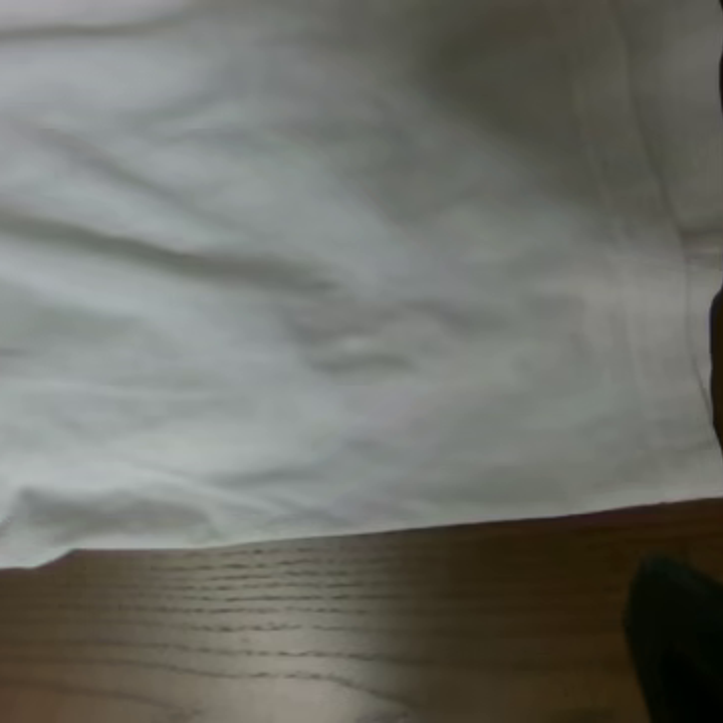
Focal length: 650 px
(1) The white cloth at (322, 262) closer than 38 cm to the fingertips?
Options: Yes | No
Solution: Yes
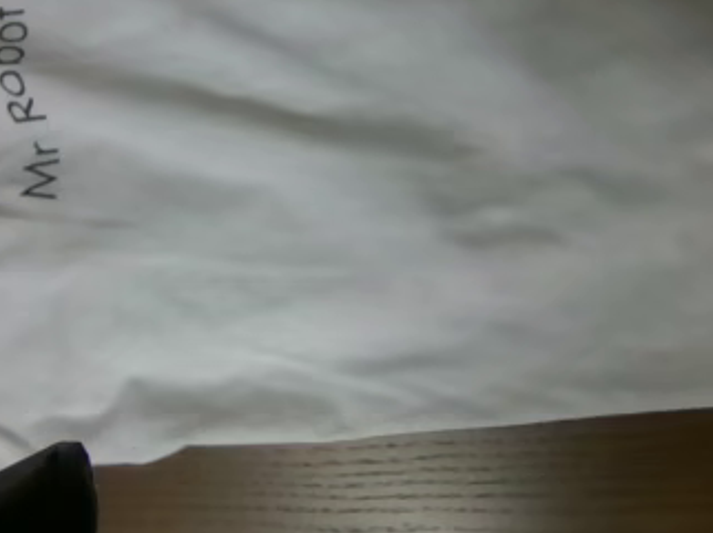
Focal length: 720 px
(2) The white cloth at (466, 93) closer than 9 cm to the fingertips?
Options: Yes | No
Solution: No
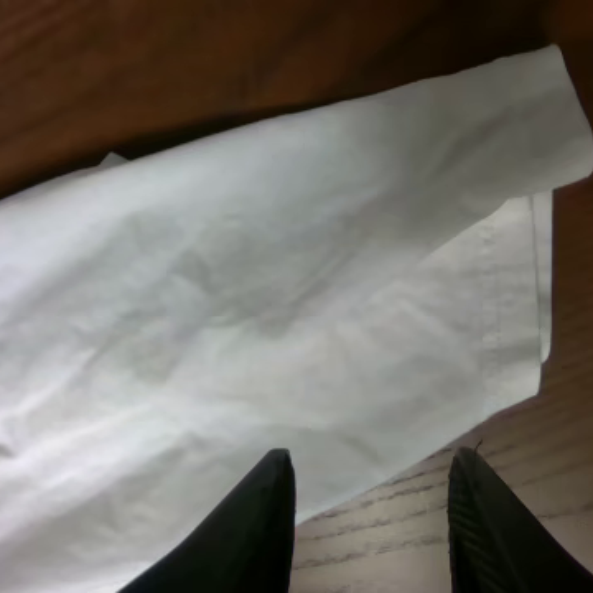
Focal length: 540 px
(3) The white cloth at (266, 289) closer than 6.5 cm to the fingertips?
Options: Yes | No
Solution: No
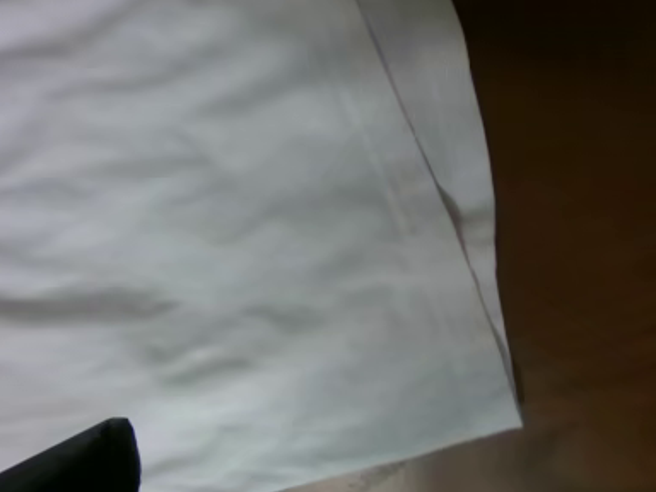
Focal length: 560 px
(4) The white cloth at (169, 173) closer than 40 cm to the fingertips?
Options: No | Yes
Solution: Yes
